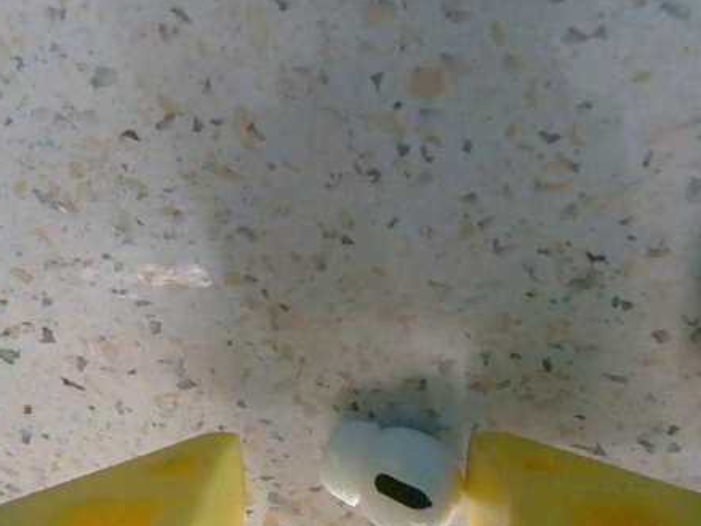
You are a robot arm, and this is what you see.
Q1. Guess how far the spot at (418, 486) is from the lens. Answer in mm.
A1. ~93 mm

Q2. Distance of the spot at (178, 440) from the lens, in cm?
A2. ~11.0 cm

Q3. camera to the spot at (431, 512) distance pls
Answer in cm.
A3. ~9.3 cm

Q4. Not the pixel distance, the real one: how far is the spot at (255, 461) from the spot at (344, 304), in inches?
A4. ~1.4 in

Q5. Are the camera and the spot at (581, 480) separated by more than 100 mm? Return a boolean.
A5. false

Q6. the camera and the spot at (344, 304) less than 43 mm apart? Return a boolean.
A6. false

